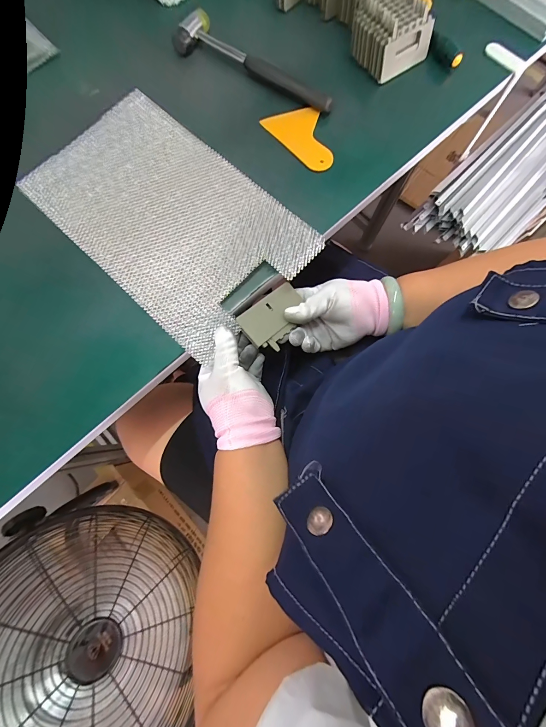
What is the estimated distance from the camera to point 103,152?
39.3 centimetres

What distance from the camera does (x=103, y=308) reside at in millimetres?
351

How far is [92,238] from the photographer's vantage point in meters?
0.368

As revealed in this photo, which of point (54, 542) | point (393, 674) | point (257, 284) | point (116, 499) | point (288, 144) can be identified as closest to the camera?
point (393, 674)

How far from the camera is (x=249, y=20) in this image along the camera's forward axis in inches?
17.64

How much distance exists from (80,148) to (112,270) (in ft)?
0.611

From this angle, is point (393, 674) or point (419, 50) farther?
point (419, 50)

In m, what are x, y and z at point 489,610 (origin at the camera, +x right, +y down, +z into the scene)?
(0.081, 0.092, 0.114)

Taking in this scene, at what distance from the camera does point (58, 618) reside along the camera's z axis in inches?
22.49

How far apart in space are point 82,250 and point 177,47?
32.7 centimetres

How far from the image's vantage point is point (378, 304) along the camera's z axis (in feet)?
1.141

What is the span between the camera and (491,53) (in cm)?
42.9

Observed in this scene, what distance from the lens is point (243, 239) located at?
35.9 cm

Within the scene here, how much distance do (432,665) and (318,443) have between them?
0.471 feet

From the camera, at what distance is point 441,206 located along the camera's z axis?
54.5 centimetres

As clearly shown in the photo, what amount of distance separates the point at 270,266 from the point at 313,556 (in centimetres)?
29.4

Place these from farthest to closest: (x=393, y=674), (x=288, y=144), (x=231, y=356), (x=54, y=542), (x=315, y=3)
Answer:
1. (x=54, y=542)
2. (x=315, y=3)
3. (x=288, y=144)
4. (x=231, y=356)
5. (x=393, y=674)

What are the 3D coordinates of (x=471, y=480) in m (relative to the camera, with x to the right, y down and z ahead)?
(0.089, 0.052, 0.138)

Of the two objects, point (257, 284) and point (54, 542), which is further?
point (54, 542)

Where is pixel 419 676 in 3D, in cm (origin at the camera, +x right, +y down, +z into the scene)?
(5.0, 10.6, 10.4)

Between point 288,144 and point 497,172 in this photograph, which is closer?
point 288,144

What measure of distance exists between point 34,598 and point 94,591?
0.146 metres

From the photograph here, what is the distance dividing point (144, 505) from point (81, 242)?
0.723 m
